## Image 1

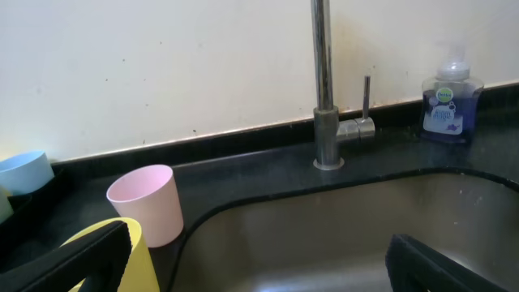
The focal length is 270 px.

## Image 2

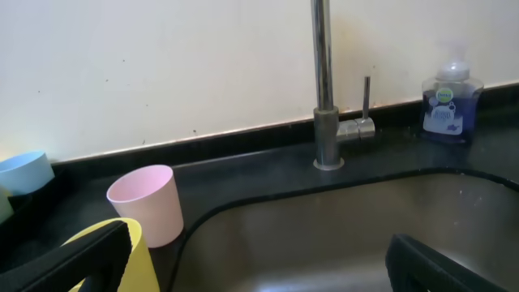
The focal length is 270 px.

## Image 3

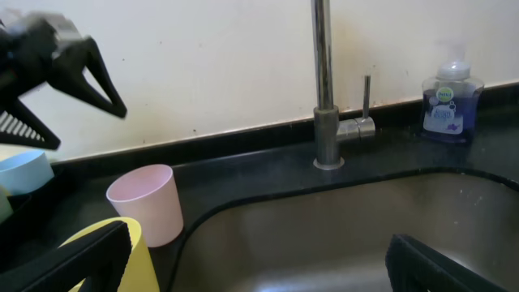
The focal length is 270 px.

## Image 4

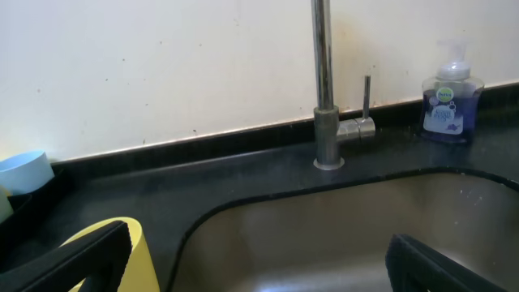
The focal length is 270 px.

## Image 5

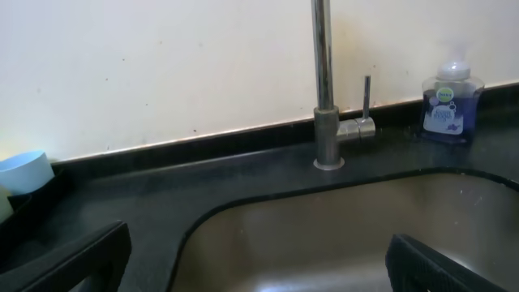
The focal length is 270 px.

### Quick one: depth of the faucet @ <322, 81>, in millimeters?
387 mm

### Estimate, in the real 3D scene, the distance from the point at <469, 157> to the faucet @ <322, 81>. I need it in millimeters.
259 mm

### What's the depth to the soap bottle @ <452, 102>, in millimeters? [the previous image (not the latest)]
440 mm

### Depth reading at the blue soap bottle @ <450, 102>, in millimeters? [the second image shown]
440 mm

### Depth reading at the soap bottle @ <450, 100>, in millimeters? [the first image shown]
439 mm

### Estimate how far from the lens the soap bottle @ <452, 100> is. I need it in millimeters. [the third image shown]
439 mm

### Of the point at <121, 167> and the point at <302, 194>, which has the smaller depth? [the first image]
the point at <302, 194>

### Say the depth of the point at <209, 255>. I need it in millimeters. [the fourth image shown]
381 mm

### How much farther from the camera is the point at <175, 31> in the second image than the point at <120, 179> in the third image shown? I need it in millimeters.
98 mm

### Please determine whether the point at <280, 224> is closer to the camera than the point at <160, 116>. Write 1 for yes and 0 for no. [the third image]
1

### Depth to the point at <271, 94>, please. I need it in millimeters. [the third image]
478 mm

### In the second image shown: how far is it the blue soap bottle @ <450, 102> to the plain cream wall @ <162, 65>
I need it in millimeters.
487 mm

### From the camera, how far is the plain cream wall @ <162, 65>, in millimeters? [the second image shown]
448 mm

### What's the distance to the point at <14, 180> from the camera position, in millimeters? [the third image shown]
424 mm

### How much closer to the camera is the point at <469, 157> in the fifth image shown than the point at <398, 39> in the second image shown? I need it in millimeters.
62 mm

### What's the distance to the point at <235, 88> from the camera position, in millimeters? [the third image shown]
471 mm

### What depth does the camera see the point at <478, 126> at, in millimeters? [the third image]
484 mm

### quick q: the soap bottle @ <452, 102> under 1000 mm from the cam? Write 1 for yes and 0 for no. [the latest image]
1

